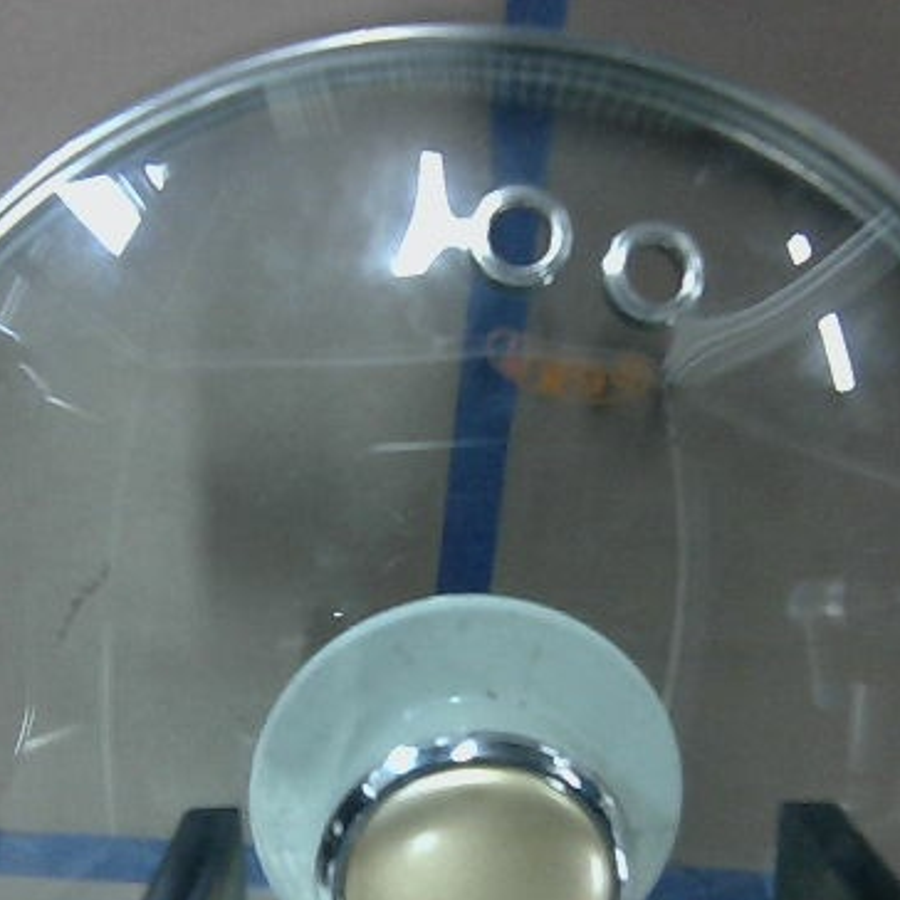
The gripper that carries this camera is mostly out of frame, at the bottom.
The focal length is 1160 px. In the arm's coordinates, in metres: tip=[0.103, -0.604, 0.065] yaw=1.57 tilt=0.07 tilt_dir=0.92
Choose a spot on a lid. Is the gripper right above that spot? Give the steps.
Lid: at (384, 320)
Going straight down, the gripper lands at: (511, 862)
Gap right in the picture ≈ -0.015 m
Gap up in the picture ≈ 0.071 m
Picture right, in the arm's axes = (cos(yaw), sin(yaw)) = (cos(1.57), sin(1.57)) = (0.001, 1.000)
Picture up, in the arm's axes = (-sin(yaw), cos(yaw)) = (-1.000, 0.001)
Move = gap right * picture right + gap up * picture up = -0.015 * (0.001, 1.000) + 0.071 * (-1.000, 0.001) = (-0.071, -0.015) m
New position = tip + move = (0.103, -0.604) + (-0.071, -0.015) = (0.032, -0.619) m
Distance to move = sqrt((-0.071)^2 + (-0.015)^2) = 0.073 m
Lined up (within 0.02 m)? 0.073 >= 0.02, so no
